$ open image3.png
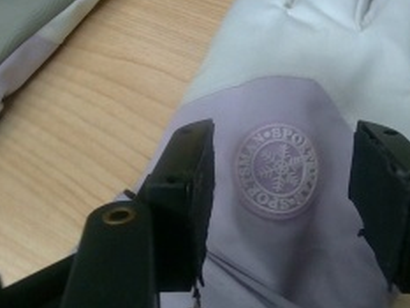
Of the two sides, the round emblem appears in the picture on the right.
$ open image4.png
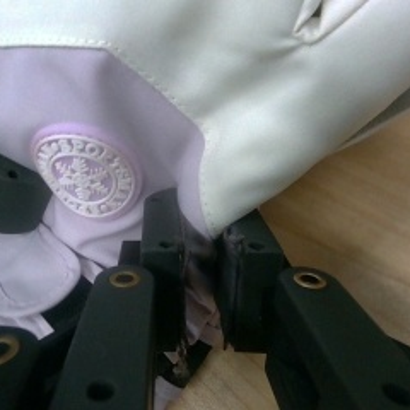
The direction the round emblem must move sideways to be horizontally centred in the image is right.
